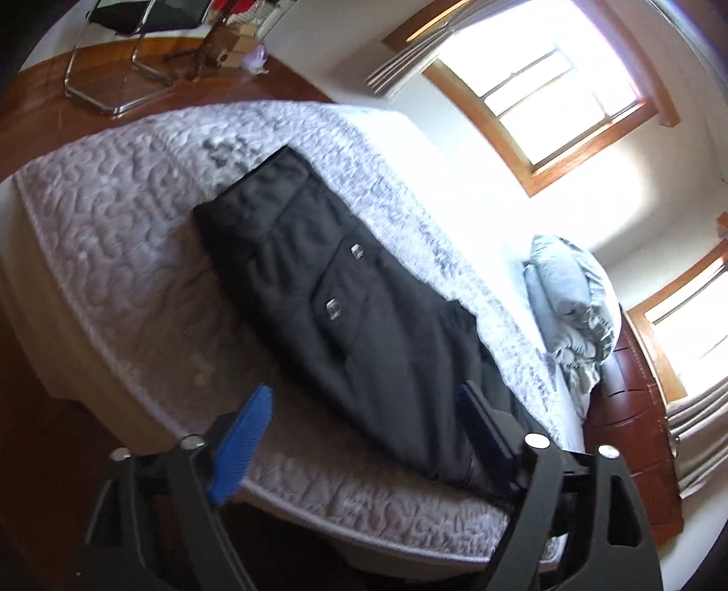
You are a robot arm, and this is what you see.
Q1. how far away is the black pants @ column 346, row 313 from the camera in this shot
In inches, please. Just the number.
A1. 9.5

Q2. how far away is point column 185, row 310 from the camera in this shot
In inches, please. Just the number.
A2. 6.8

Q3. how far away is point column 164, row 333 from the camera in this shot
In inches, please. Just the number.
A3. 6.2

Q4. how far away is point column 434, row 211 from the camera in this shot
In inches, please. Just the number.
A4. 30.9

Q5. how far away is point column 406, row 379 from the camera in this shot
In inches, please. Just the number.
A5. 11.1

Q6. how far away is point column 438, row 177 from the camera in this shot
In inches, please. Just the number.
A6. 40.8

